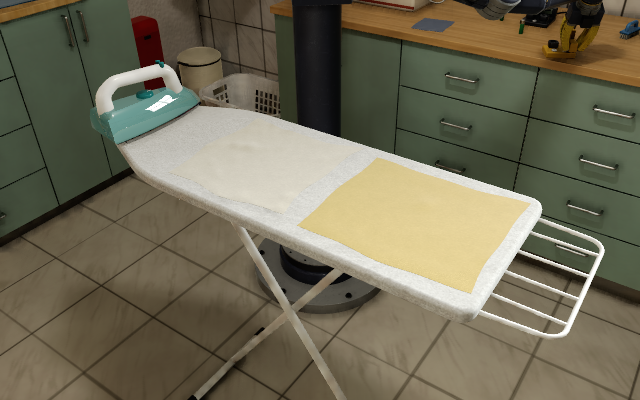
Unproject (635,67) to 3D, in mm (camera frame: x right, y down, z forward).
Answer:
(960, -403, 1730)

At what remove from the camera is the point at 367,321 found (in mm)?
2049

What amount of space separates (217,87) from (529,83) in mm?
1843

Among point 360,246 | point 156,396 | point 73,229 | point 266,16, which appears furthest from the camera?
point 266,16

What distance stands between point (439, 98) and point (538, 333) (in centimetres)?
136.8

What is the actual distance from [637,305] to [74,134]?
2.377 metres

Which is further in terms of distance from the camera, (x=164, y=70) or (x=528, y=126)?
(x=528, y=126)

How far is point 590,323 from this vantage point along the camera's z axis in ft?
6.638

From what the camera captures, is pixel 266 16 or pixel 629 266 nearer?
pixel 629 266

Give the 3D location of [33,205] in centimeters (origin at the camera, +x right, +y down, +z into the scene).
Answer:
(-122.7, 2.4, 243.6)

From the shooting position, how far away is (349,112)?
2.382 meters

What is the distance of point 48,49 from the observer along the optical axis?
2271 mm

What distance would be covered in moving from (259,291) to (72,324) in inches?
26.92

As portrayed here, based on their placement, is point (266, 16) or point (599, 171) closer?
point (599, 171)

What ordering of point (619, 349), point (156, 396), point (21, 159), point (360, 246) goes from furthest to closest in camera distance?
point (21, 159)
point (619, 349)
point (156, 396)
point (360, 246)

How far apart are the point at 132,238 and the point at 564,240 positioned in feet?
5.756

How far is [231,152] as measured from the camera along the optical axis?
4.276 feet

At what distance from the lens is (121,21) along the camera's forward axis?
2506 mm

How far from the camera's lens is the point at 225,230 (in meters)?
2.507

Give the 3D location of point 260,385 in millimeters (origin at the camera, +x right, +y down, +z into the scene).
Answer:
(-191, 597, 1830)

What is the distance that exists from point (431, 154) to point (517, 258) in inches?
21.99

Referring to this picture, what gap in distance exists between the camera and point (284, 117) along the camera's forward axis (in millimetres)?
2619

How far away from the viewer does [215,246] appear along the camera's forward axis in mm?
2416
